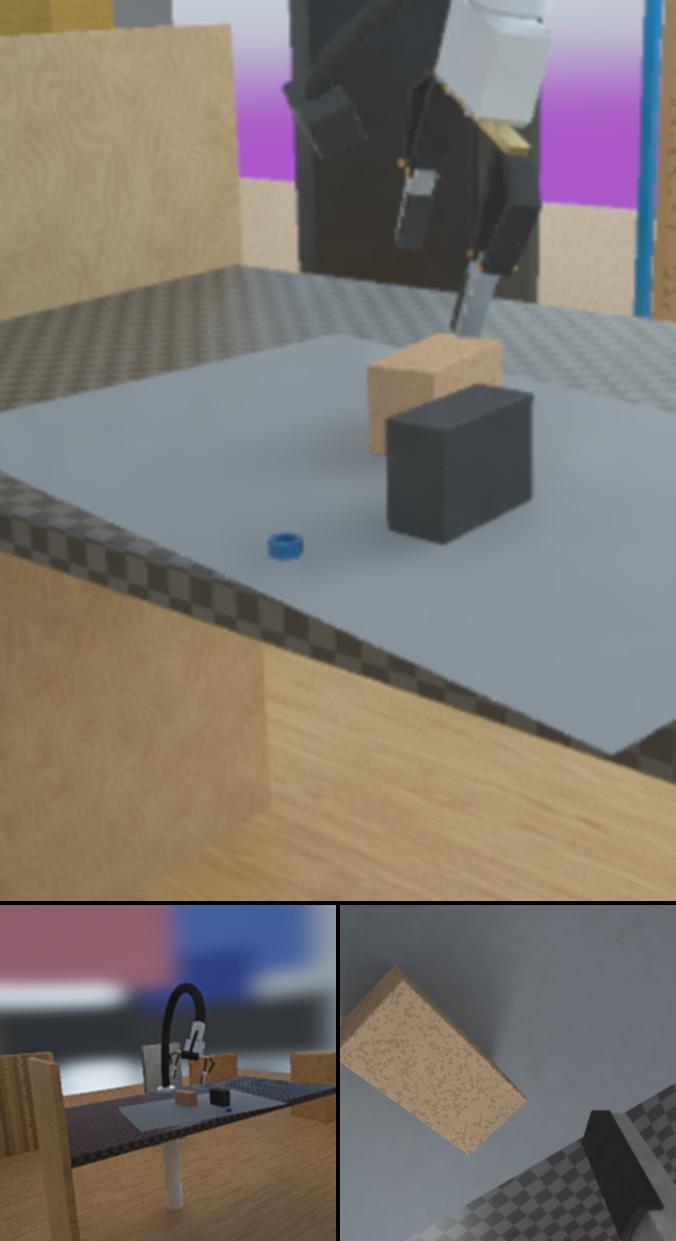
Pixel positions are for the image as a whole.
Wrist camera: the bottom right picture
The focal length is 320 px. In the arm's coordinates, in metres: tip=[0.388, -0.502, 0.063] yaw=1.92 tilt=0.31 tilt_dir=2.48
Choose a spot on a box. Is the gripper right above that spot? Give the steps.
Box: at (425, 1063)
Where the gripper would land: (419, 1075)
Offset right in the picture: about 0.004 m
Offset up in the picture: about 0.006 m
Picture right, in the arm's axes = (cos(yaw), sin(yaw)) = (cos(1.92), sin(1.92)) = (-0.342, 0.940)
Picture up, in the arm's axes = (-sin(yaw), cos(yaw)) = (-0.940, -0.342)
Move = offset right * picture right + offset up * picture up = 0.004 * (-0.342, 0.940) + 0.006 * (-0.940, -0.342) = (-0.007, 0.002) m
New position = tip + move = (0.388, -0.502) + (-0.007, 0.002) = (0.381, -0.500) m
Length of the move = sqrt((-0.007)^2 + 0.002^2) = 0.007 m
Lined up (within 0.02 m)? 0.007 < 0.02, so yes
